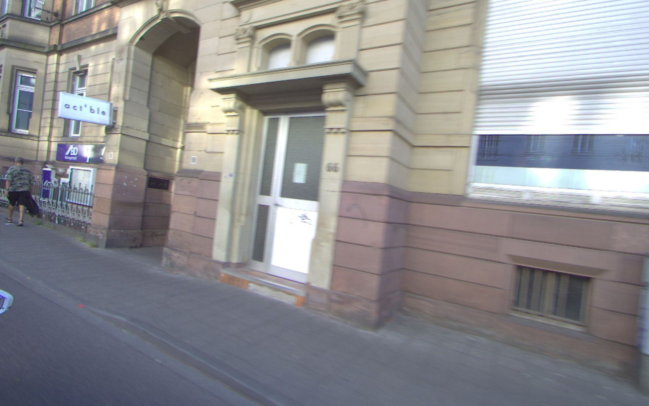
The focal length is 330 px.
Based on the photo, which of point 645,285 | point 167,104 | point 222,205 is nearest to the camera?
point 645,285

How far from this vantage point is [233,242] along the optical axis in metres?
5.62

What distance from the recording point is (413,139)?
4921 millimetres

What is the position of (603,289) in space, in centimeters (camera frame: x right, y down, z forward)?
(317, 85, 381)

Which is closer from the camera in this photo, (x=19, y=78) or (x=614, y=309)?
(x=614, y=309)

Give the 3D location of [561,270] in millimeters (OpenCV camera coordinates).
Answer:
(2859, 676, 4041)

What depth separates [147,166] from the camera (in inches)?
326

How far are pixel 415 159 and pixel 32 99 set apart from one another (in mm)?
17531

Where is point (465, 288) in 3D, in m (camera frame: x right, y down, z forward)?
(1.89, 0.98, 4.50)

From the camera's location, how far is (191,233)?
6065 mm

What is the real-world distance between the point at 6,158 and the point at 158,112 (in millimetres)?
7478

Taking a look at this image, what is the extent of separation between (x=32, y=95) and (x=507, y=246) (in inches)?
751

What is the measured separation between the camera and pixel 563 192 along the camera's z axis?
427cm

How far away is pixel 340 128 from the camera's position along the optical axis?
4483mm

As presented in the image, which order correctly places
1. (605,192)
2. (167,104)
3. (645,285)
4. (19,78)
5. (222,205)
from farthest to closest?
(19,78), (167,104), (222,205), (605,192), (645,285)

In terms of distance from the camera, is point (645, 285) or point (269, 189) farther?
point (269, 189)

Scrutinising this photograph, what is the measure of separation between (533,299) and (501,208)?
119 cm

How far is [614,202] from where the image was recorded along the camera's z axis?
4.00 metres

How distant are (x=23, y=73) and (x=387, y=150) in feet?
46.5

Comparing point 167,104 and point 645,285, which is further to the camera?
point 167,104

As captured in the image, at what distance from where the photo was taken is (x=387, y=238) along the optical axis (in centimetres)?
429

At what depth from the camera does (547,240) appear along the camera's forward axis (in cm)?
407

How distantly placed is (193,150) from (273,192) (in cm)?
191
